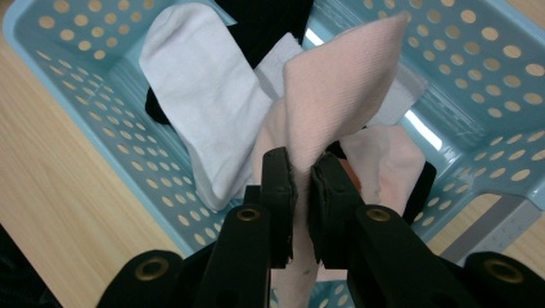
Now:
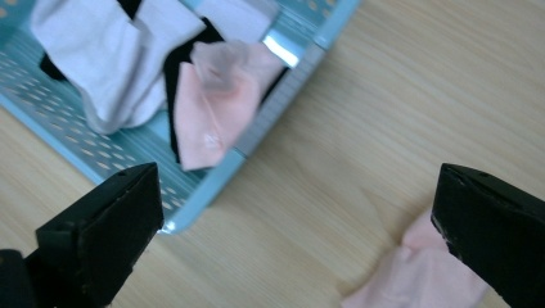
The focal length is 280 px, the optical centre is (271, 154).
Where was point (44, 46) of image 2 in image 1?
[150, 84]
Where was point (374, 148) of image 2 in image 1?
hidden
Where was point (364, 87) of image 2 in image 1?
hidden
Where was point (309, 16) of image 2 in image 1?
[464, 104]
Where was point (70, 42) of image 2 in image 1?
[180, 86]
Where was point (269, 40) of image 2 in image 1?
[406, 120]
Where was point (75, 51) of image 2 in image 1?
[186, 99]
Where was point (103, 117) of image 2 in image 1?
[218, 194]
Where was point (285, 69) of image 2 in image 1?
[429, 168]
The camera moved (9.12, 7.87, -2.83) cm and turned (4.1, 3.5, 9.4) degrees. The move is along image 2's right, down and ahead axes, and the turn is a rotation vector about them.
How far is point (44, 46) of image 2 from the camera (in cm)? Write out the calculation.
In image 1: (150, 84)
Lens distortion: small
Without the rotation = (150, 84) rotated by (-4.1, -3.5, -9.4) degrees = (122, 125)
Shift in y = 125 - 46 = 79 px
Pixels from centre = 125 - 154 = -29 px
Depth = (focal length · move down - pixels from centre · move ahead) / shift = (280 · 7.87 - (-29) · (-2.83)) / 79 = (2203.6 - 82.07) / 79 = 2121.53 / 79 = 26.9 cm
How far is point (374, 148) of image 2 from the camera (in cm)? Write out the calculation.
In image 1: hidden, so can't triangulate
Depth by eye ≈ 23.6 cm
